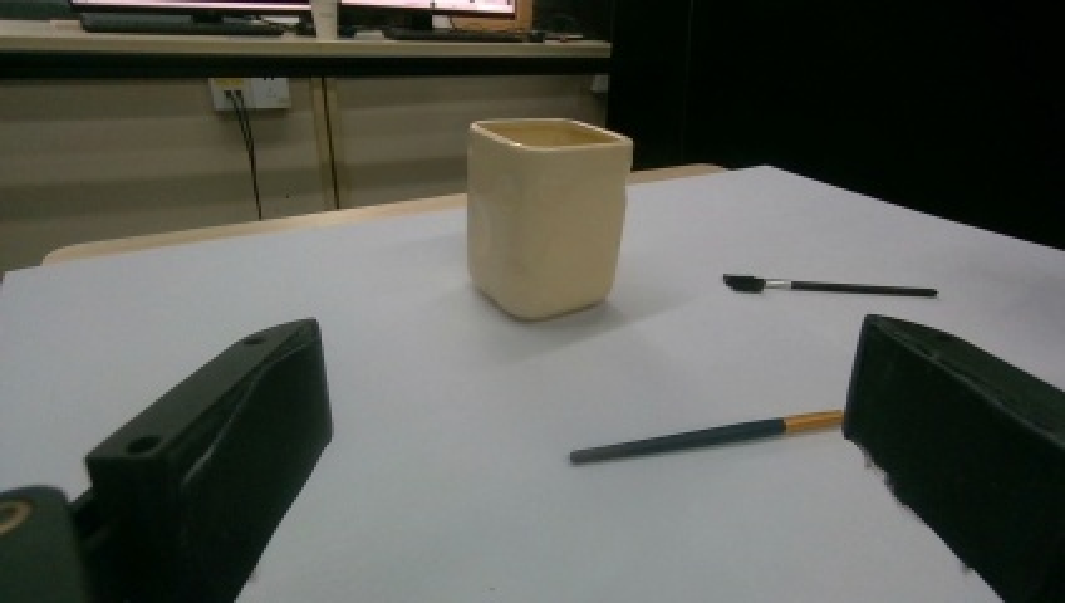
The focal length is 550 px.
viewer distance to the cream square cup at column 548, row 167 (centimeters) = 29
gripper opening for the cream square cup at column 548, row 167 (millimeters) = 98
